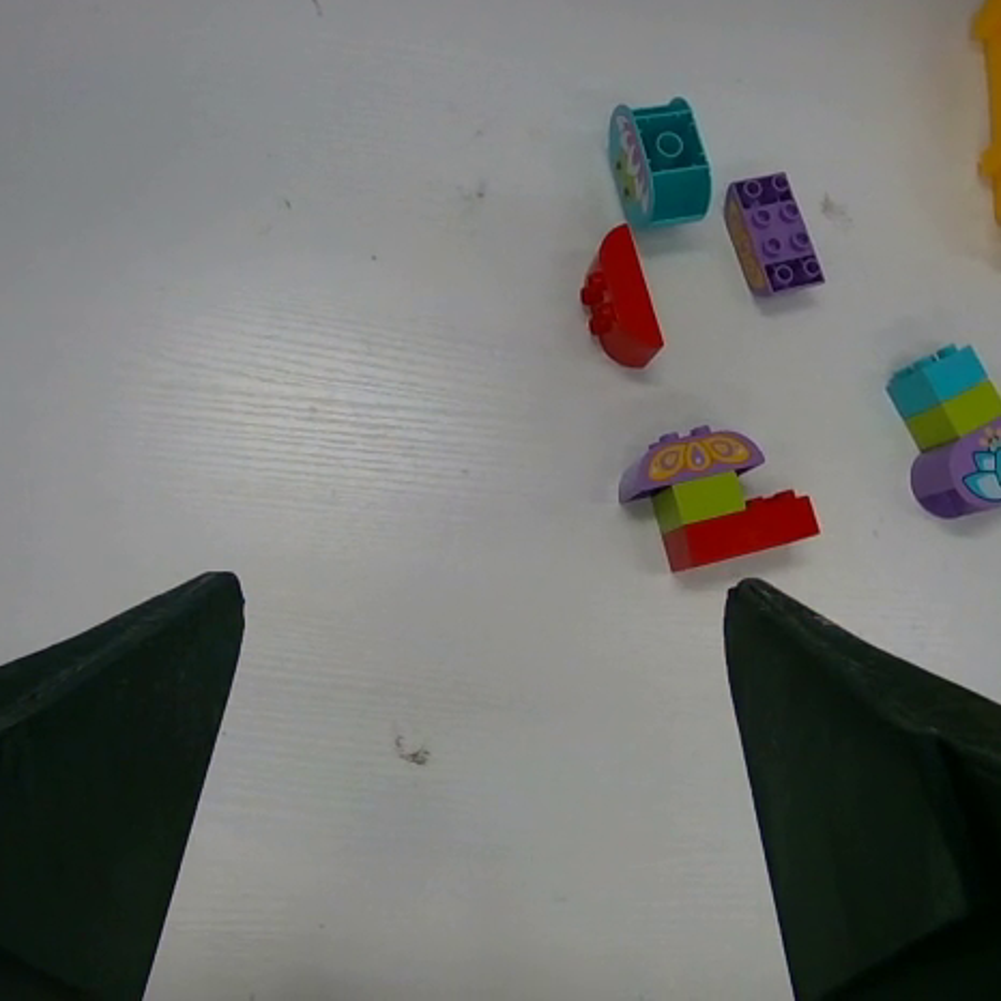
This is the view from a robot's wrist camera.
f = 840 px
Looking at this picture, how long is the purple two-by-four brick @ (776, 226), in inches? approx. 2.3in
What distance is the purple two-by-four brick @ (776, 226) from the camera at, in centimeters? approx. 42.2cm
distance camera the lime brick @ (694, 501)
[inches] approx. 14.8in
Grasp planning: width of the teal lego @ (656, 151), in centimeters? approx. 4.8cm
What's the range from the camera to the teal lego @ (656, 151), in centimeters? approx. 39.9cm
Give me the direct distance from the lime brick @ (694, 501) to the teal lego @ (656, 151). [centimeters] approx. 16.9cm
